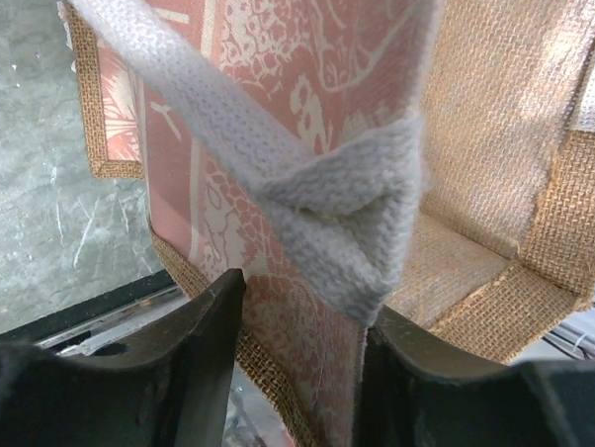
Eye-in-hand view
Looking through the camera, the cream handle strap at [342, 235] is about 7.5 cm away.
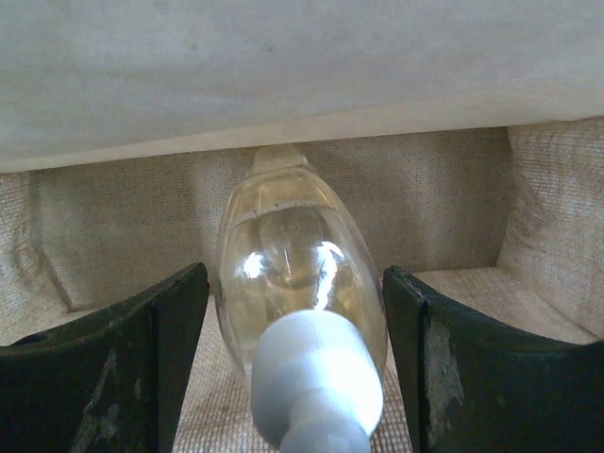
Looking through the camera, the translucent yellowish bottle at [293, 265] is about 12.0 cm away.
